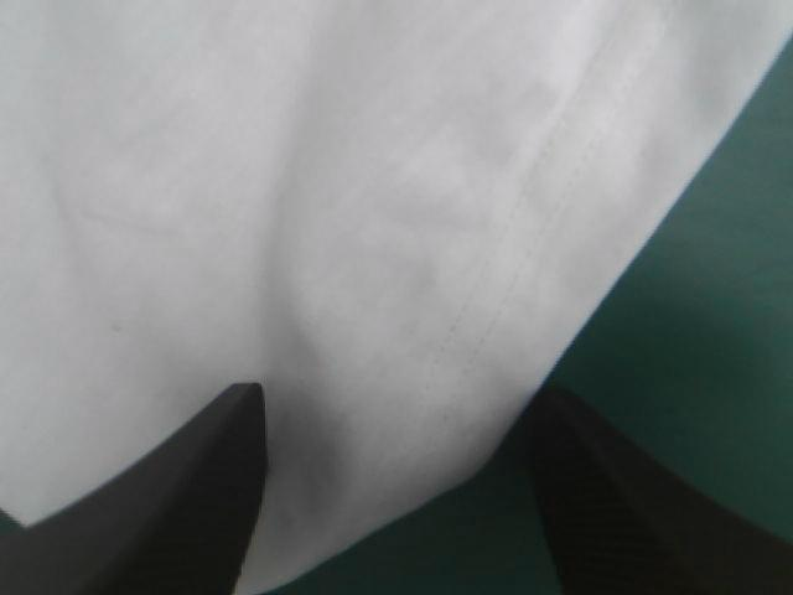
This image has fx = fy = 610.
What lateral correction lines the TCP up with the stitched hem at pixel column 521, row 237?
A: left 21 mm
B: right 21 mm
B
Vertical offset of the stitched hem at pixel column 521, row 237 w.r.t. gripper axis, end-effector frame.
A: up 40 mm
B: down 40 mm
A
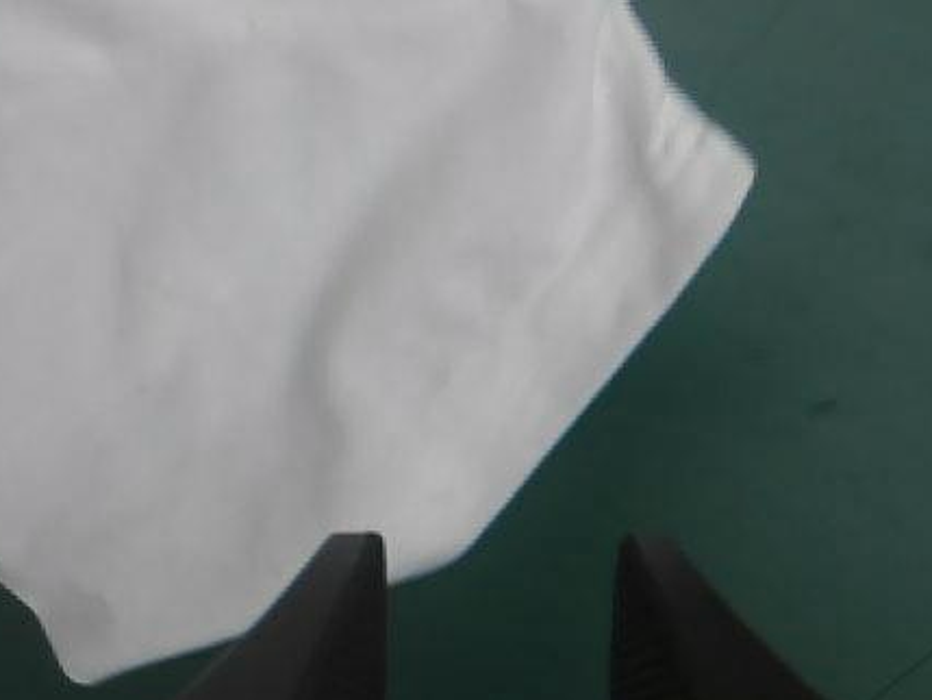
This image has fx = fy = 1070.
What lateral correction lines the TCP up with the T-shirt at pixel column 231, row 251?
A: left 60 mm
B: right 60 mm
A
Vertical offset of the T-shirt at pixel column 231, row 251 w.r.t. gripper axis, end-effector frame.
up 3 mm
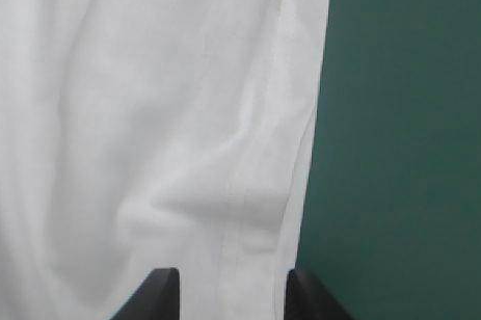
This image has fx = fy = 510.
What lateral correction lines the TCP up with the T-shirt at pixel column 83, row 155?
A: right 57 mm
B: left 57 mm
B
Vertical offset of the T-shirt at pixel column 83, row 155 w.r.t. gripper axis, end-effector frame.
up 8 mm
